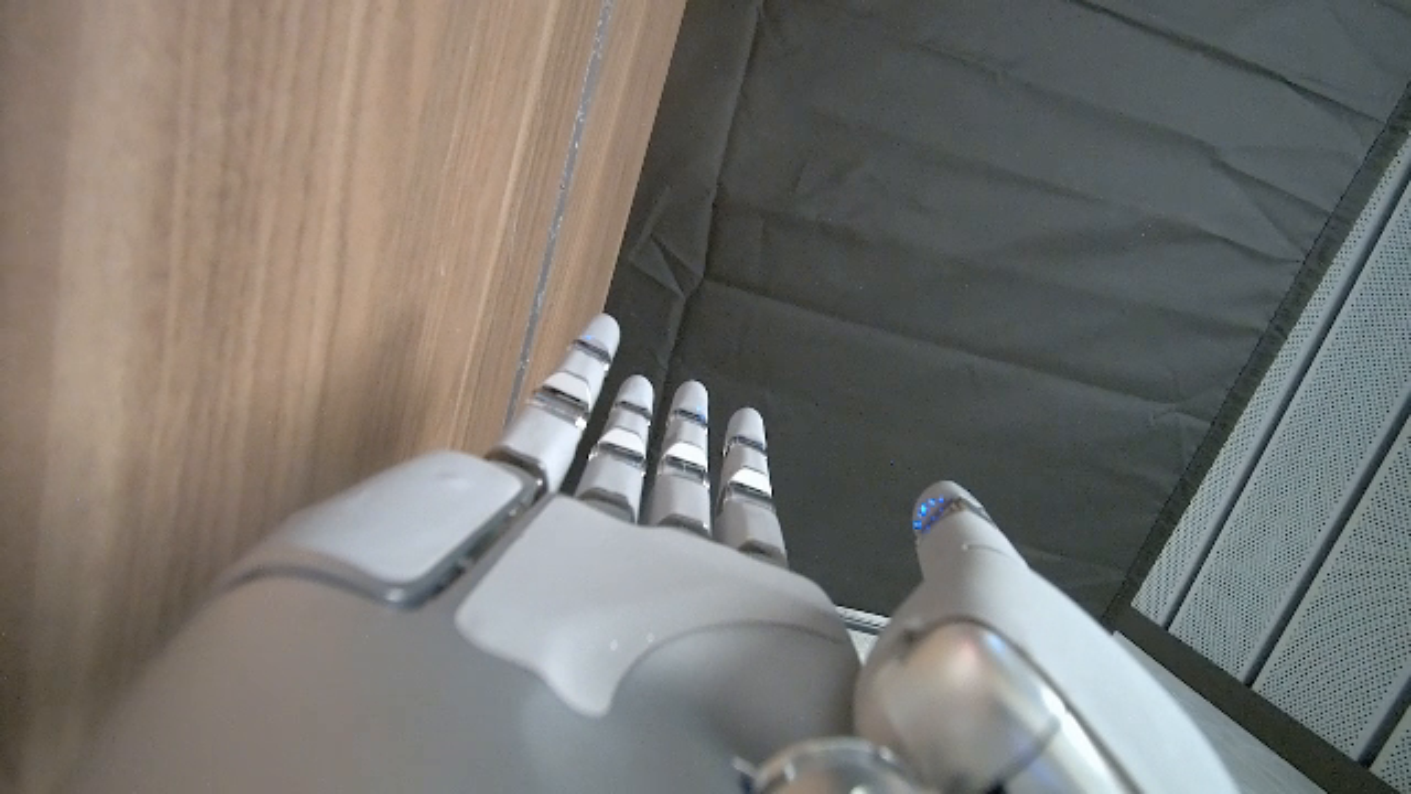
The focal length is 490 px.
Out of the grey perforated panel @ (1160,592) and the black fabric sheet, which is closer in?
black fabric sheet
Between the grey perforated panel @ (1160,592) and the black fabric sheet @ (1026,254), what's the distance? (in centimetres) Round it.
123
